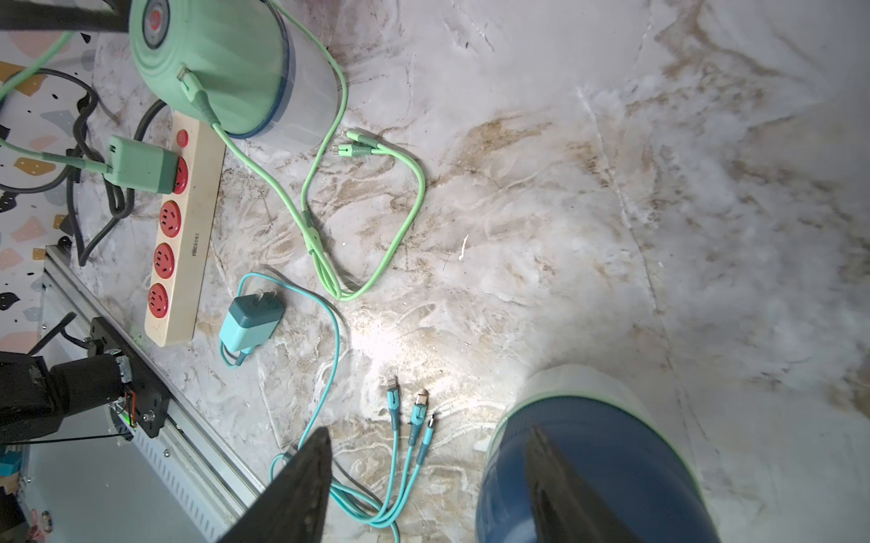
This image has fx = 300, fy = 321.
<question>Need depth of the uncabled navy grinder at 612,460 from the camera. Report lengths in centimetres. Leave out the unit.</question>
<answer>10.3</answer>
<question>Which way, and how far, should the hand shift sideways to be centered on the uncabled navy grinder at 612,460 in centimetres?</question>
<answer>6.2 right</answer>
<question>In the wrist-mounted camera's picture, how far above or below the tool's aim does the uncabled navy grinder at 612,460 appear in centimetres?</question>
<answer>1.3 down</answer>
